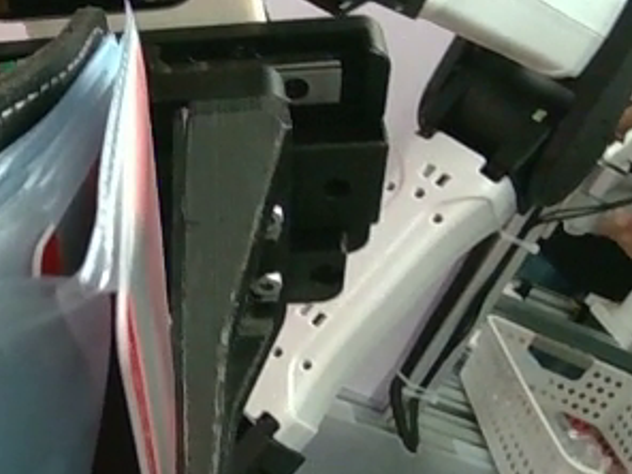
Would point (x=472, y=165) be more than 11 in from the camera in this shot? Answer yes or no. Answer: Yes
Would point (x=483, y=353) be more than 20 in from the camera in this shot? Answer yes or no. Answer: Yes
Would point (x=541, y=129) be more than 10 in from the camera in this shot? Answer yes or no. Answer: Yes
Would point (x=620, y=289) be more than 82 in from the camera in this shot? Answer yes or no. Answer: No
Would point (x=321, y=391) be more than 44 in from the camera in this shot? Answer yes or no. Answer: No
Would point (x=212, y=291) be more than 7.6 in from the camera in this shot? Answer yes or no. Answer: No
